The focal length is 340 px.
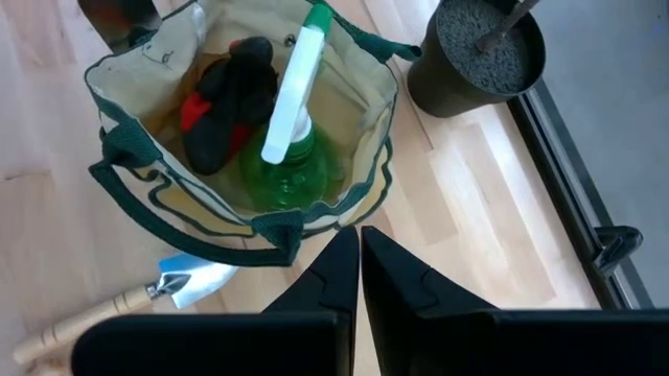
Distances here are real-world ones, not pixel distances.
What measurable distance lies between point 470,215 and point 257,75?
27.8cm

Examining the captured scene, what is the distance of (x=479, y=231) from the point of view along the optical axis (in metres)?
0.383

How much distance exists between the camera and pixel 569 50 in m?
1.768

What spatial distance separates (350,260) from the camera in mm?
80

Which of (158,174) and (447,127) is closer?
(158,174)

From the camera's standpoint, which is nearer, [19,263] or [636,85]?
[19,263]

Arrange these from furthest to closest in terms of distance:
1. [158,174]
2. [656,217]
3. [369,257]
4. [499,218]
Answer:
[656,217] > [499,218] > [158,174] > [369,257]

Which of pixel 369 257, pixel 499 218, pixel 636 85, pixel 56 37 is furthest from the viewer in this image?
pixel 636 85

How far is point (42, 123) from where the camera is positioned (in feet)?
0.979

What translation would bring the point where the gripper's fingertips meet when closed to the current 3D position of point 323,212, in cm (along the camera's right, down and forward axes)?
(-1.6, -0.3, 8.7)

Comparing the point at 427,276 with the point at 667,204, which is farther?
the point at 667,204

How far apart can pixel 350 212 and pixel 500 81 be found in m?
0.226

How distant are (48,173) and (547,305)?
1.704ft

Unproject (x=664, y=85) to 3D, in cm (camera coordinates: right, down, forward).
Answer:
(184.7, -56.0, 187.9)

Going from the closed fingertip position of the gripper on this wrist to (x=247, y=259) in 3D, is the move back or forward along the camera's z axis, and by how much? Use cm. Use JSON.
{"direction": "forward", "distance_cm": 10.2}

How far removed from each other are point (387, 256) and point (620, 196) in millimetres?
2069

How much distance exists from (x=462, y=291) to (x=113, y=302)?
29.5cm

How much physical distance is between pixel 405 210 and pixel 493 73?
0.161 metres

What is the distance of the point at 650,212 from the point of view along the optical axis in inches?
64.89

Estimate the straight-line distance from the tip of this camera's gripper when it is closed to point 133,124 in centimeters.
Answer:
14.3

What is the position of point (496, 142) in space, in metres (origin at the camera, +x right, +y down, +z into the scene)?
(0.200, -0.053, 0.415)

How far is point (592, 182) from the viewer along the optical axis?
1604 millimetres

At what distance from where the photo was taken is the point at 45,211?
28.5 cm

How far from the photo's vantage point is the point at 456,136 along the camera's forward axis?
40.3cm

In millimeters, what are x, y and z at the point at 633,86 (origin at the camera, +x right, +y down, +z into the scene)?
(1633, -539, 1823)

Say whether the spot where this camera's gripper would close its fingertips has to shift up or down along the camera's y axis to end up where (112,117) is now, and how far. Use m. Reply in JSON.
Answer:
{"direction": "up", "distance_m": 0.055}

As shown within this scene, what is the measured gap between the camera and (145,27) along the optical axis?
0.652ft
